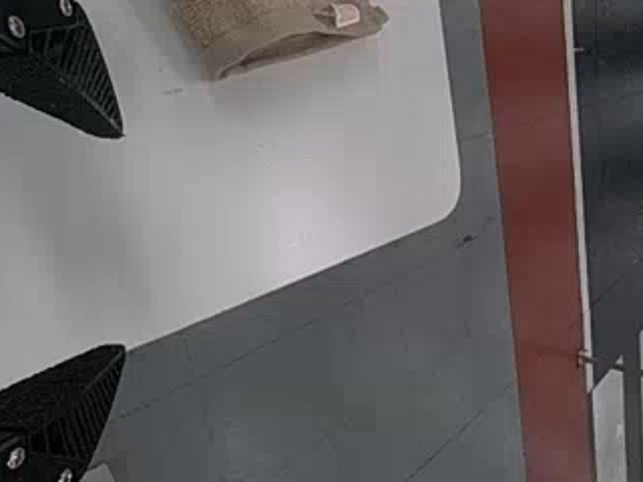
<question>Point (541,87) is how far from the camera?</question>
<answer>Looks like 233cm.</answer>
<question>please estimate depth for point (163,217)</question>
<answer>Close to 25cm.</answer>
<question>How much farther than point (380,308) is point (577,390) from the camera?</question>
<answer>Something like 123cm.</answer>
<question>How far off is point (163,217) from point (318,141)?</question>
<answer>roughly 13cm</answer>
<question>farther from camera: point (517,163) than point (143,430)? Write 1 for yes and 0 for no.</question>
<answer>1</answer>
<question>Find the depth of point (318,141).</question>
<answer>The camera is 32cm from point (318,141).</answer>
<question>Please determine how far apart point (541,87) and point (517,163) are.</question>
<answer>That's roughly 48cm.</answer>
